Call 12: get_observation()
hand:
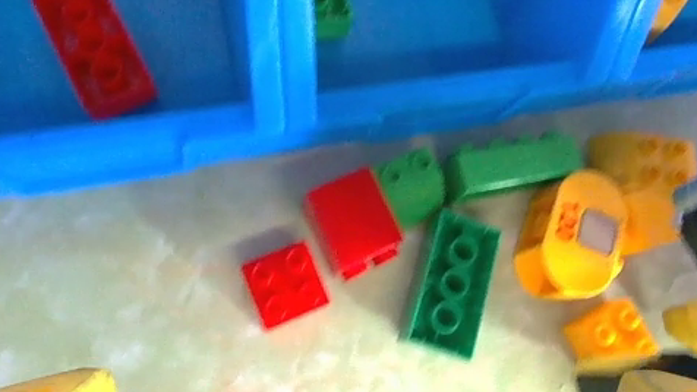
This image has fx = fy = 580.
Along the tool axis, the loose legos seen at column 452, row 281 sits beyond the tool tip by 14.7 cm.
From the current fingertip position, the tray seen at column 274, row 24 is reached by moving 3.3 cm left, 2.3 cm up and 13.5 cm forward.
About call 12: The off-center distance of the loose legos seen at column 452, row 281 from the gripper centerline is 4.0 cm right.
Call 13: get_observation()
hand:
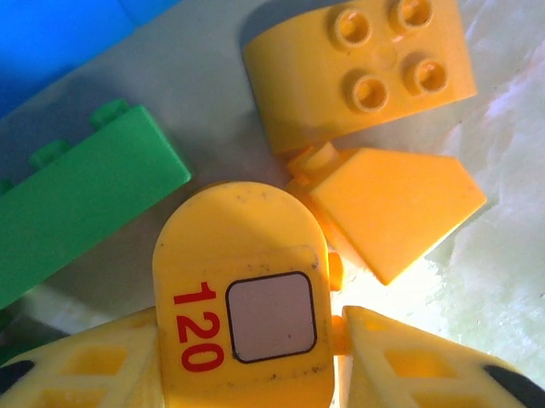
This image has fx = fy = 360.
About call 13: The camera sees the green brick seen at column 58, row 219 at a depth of 7.5 cm.
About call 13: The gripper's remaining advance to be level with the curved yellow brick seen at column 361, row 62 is 2.5 cm.
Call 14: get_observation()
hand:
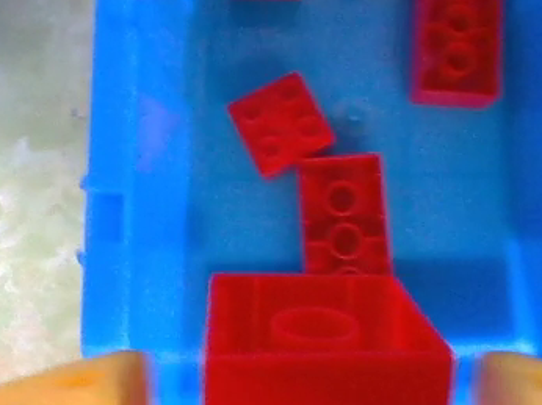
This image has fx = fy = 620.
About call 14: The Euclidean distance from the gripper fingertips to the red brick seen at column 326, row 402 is 1.9 cm.
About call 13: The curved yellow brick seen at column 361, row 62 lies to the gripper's right.
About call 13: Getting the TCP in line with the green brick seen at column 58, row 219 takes 4.1 cm left and 3.1 cm up.
